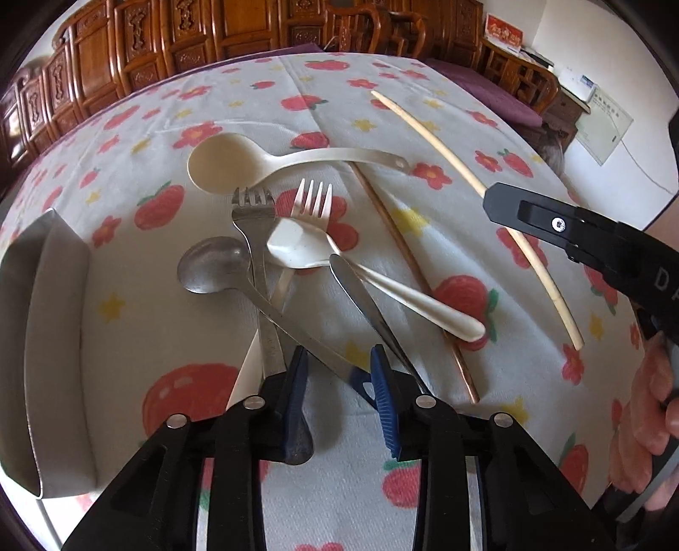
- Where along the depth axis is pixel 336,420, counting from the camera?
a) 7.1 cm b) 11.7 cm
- b)
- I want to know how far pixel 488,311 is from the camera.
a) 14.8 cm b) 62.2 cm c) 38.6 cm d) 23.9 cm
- a)
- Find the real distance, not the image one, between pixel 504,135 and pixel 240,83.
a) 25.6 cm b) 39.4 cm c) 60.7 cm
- b)
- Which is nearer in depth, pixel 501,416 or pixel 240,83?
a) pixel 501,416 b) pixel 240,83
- a)
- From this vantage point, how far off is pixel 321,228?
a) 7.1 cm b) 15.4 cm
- b)
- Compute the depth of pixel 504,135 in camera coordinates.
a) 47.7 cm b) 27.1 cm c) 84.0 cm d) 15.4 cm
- b)
